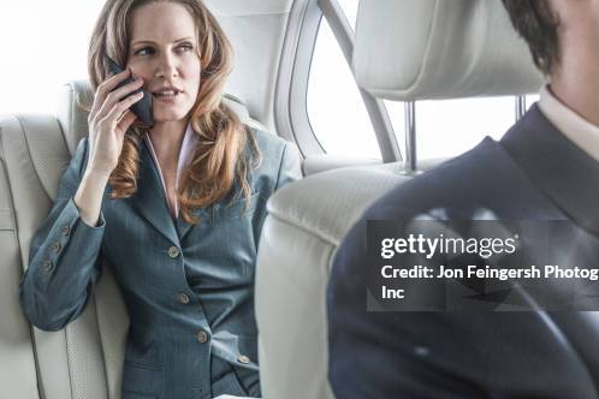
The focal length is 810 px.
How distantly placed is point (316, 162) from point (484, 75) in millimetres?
1125

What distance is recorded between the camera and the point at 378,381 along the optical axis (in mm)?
576

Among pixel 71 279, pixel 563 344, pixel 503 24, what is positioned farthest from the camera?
pixel 71 279

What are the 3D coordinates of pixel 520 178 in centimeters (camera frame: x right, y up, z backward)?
(17, 2, -61)

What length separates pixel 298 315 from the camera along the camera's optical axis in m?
0.71

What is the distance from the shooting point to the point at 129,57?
1538 millimetres

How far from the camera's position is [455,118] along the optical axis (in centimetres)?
102

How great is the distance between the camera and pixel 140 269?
4.92 feet

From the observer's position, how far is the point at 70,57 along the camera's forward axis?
6.07 feet

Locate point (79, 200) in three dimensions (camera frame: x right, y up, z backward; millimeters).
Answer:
(-401, -1, -1474)

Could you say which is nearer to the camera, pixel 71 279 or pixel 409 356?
pixel 409 356

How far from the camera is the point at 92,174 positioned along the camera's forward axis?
57.4 inches

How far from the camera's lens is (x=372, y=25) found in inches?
30.9

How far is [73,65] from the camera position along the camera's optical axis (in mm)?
1863

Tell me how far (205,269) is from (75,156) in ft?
1.13

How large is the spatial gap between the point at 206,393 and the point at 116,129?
0.51m

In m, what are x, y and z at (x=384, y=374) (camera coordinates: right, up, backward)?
(0.06, -0.12, -0.57)

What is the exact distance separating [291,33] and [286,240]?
1.37m

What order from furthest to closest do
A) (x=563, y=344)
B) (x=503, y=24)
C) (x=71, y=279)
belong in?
(x=71, y=279) > (x=503, y=24) > (x=563, y=344)

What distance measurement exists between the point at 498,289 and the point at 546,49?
21cm

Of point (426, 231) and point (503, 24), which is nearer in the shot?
point (426, 231)

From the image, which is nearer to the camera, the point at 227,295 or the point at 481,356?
the point at 481,356

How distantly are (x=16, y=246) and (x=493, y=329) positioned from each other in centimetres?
119
